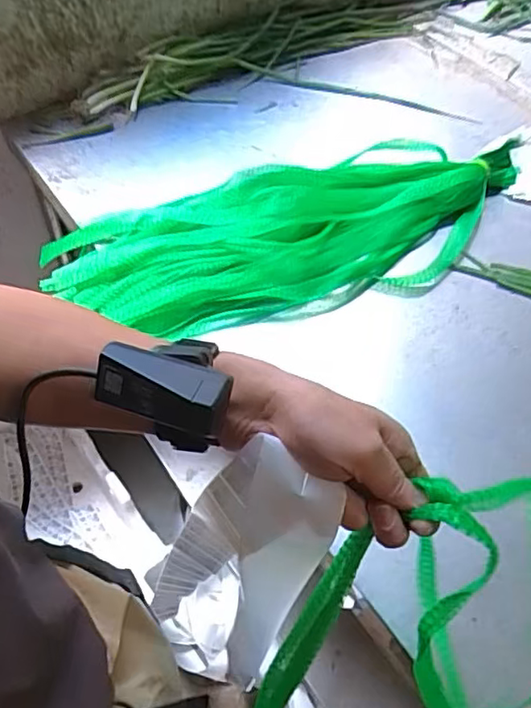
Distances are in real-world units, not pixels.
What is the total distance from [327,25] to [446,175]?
1.834 ft

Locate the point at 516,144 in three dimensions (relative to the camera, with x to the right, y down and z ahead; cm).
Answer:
(36.3, -30.0, 94.6)

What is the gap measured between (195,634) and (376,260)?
2.966 feet

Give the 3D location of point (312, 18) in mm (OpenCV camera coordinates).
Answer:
(85, -655, 1268)

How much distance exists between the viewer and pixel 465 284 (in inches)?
31.58

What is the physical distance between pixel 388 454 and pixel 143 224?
0.600 metres

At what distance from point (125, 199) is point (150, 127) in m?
0.198

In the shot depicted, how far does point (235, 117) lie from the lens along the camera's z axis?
42.48 inches

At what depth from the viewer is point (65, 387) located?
0.325 metres

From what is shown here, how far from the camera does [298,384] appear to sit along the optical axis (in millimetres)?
324

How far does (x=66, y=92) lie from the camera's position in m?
1.093

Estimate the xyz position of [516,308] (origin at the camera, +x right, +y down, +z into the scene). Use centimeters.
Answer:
(30.8, -5.0, 77.9)

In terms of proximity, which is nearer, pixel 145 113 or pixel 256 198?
pixel 256 198

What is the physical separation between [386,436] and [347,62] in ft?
3.562

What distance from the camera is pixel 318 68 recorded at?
119.7cm

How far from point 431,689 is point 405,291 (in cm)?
49.0

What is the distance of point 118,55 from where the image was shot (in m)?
1.126

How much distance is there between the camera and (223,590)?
4.239 ft

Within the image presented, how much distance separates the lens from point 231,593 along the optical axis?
1.278m
